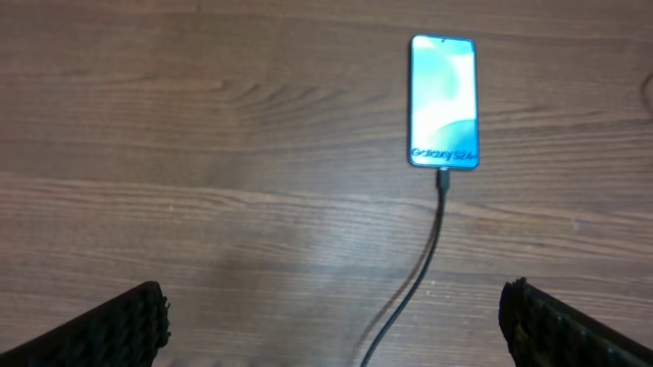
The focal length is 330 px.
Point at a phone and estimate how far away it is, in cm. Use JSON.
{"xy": [445, 147], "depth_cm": 35.6}
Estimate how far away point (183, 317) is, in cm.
31.1
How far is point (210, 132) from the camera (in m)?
0.35
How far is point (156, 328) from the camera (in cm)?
9.3
